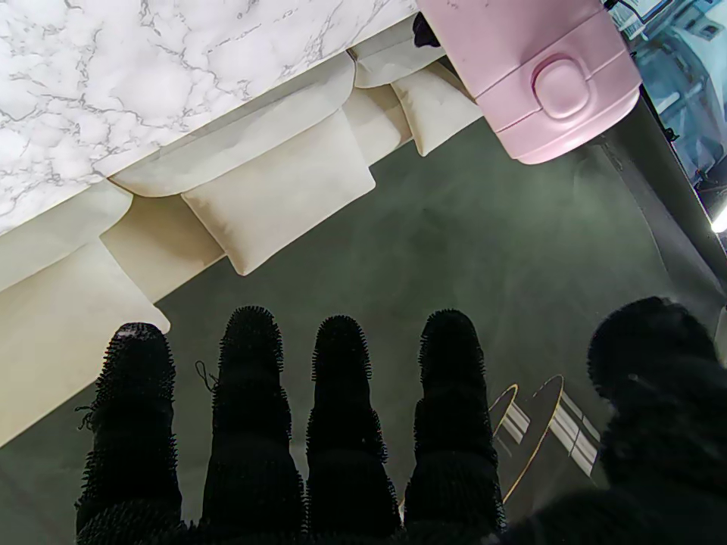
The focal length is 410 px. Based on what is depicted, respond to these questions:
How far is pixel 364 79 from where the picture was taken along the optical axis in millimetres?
753

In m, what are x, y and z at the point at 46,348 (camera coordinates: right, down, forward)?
(-0.369, 0.089, 0.457)

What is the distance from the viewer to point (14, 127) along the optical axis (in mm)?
247

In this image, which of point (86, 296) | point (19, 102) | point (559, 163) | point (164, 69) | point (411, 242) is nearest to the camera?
point (19, 102)

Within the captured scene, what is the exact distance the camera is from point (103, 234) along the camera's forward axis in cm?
51.9

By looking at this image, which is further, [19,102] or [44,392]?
[44,392]

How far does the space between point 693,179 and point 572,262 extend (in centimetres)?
164.4

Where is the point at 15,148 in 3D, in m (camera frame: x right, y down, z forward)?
(-0.236, -0.084, 0.266)

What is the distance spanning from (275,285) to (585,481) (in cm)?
67.8

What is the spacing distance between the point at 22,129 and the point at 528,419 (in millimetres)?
824

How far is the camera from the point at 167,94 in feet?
1.115

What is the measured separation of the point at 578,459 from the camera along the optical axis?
796 mm

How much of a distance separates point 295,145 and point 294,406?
0.415 metres

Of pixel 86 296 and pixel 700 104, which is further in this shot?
pixel 700 104

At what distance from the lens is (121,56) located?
0.257 metres

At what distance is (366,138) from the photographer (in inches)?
29.78

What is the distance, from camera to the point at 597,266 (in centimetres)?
99.2

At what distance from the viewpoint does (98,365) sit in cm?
48.1

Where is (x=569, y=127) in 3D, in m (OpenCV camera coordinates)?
(0.090, -0.064, 0.188)

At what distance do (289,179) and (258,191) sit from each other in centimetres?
5.9

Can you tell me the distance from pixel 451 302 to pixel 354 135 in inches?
13.93

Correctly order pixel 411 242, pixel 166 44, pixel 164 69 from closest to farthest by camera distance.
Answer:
pixel 166 44
pixel 164 69
pixel 411 242

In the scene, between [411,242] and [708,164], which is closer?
[411,242]
